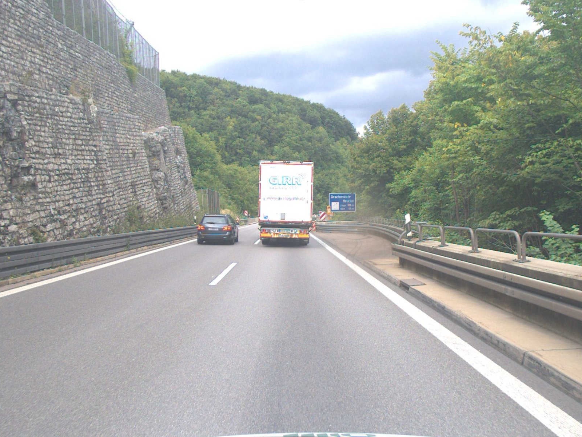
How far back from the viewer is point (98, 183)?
874 inches

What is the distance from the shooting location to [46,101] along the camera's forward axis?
18.7 m

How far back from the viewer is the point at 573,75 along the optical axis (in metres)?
15.7

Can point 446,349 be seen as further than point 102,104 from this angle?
No

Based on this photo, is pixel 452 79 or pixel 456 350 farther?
pixel 452 79

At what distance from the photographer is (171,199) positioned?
3879 cm

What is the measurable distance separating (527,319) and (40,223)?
43.5ft

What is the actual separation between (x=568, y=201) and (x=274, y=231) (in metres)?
14.1

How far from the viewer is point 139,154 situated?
31313 mm

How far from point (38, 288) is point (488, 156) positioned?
13312 millimetres

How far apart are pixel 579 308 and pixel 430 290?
4.74 metres

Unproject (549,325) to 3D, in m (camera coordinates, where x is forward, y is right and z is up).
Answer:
(7.16, 3.17, -1.24)

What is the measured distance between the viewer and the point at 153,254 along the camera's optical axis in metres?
22.0

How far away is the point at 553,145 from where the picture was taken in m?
15.1

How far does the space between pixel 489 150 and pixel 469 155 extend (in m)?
4.32

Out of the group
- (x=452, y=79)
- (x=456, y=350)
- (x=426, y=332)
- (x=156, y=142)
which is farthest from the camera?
(x=156, y=142)

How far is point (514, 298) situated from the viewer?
824cm

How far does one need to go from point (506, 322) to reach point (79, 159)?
1713cm

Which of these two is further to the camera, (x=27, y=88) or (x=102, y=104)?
(x=102, y=104)

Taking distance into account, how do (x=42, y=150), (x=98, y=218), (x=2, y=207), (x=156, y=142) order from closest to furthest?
(x=2, y=207), (x=42, y=150), (x=98, y=218), (x=156, y=142)

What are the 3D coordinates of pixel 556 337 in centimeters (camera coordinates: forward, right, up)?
(662, 301, -129)

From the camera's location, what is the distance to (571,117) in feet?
49.8

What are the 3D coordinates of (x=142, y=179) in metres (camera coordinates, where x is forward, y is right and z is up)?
(31.18, -7.85, 1.95)
